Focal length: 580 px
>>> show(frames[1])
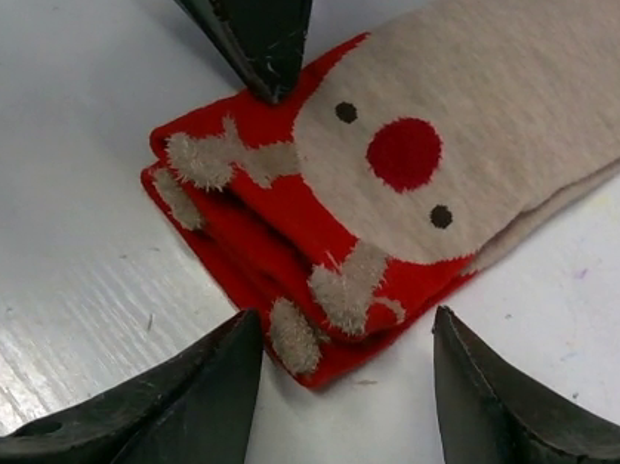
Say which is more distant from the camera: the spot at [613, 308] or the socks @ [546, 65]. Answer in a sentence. Between the spot at [613, 308] and the socks @ [546, 65], the one lying at greater depth is the socks @ [546, 65].
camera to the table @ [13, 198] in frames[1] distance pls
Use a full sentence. The camera's distance to the table @ [13, 198] in frames[1] comes out to 16.5cm.
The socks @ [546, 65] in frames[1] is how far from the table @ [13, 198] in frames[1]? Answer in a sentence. The 3D distance between the table @ [13, 198] in frames[1] and the socks @ [546, 65] in frames[1] comes to 17.1cm.
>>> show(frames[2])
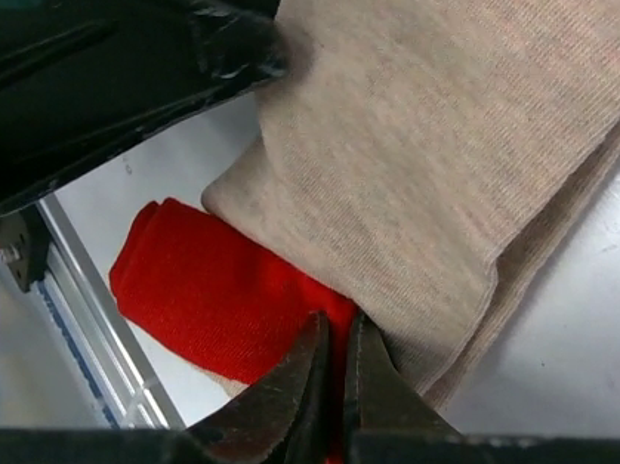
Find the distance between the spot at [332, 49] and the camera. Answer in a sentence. From the look of it, the spot at [332, 49] is 12.8cm from the camera.
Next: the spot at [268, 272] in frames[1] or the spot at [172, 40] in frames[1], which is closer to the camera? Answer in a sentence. In the depth comparison of the spot at [268, 272] in frames[1] and the spot at [172, 40] in frames[1], the closer one is the spot at [268, 272] in frames[1].
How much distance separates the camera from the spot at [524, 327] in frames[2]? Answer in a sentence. Seen from the camera, the spot at [524, 327] in frames[2] lies at a depth of 11.8cm.
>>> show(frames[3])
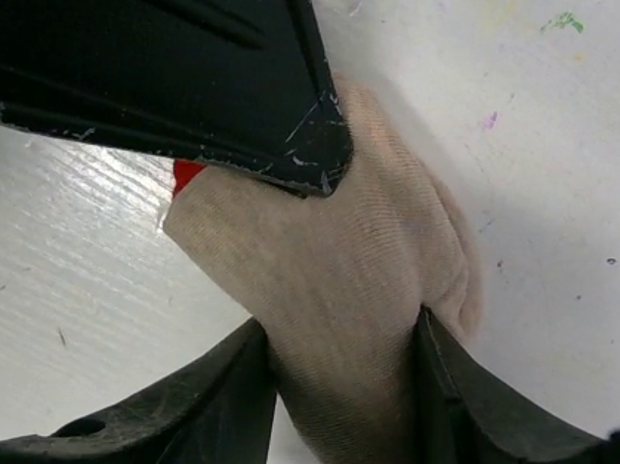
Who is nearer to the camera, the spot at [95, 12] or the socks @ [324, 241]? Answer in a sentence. Measured from the camera, the closer of the spot at [95, 12] and the socks @ [324, 241] is the spot at [95, 12].
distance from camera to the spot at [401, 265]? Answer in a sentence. The distance from the camera to the spot at [401, 265] is 13.2cm.
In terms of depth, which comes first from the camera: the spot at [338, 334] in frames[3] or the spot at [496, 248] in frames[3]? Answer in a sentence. Weighing the spot at [338, 334] in frames[3] against the spot at [496, 248] in frames[3] for camera distance, the nearer is the spot at [338, 334] in frames[3].
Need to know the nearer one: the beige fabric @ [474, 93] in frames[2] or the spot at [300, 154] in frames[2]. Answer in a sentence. For the beige fabric @ [474, 93] in frames[2] versus the spot at [300, 154] in frames[2], closer to the camera is the beige fabric @ [474, 93] in frames[2].
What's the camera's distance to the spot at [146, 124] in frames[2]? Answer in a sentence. The camera is separated from the spot at [146, 124] in frames[2] by 13.4cm.
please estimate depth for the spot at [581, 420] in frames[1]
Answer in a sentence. Seen from the camera, the spot at [581, 420] in frames[1] lies at a depth of 7.6cm.
